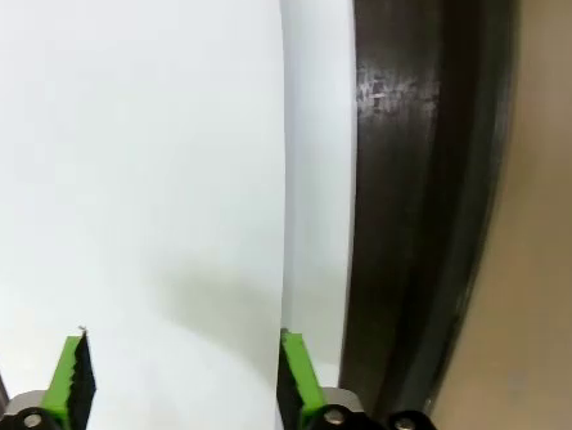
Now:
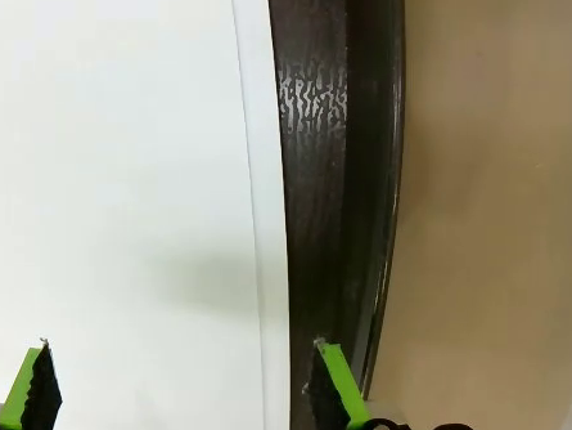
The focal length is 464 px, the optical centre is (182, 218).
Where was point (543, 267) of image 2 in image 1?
out of view
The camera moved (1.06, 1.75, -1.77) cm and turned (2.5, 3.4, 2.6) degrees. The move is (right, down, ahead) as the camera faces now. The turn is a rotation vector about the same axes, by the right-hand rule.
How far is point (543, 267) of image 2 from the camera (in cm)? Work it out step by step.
Match in image 1: out of view, so can't triangulate
Estimated depth: about 12.7 cm
